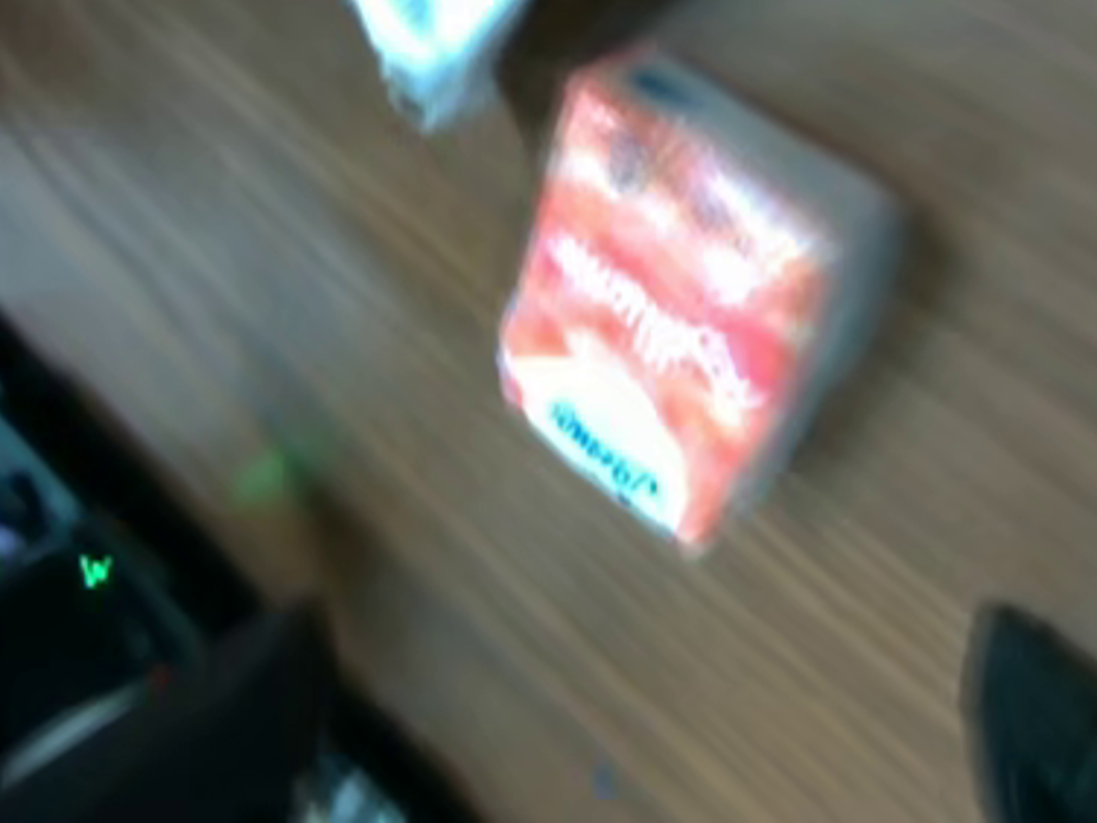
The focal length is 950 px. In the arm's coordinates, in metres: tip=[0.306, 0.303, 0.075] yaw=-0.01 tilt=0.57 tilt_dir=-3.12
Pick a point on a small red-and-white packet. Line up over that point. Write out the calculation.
Small red-and-white packet: pixel (710, 252)
Going straight down, the gripper lands at: (928, 312)
Error right in the image ≈ -0.027 m
Error up in the image ≈ 0.015 m
Image right, in the arm's axes = (cos(yaw), sin(yaw)) = (cos(-0.01), sin(-0.01)) = (1.000, -0.010)
Image up, in the arm's axes = (-sin(yaw), cos(yaw)) = (0.010, 1.000)
Move = error right × image right + error up × image up = -0.027 × (1.000, -0.010) + 0.015 × (0.010, 1.000) = (-0.027, 0.015) m
Target = tip + move = (0.306, 0.303) + (-0.027, 0.015) = (0.279, 0.318) m
Length of the move = √((-0.027)² + 0.015²) = 0.031 m
Lined up already (within 0.02 m)? 0.031 ≥ 0.02, so no
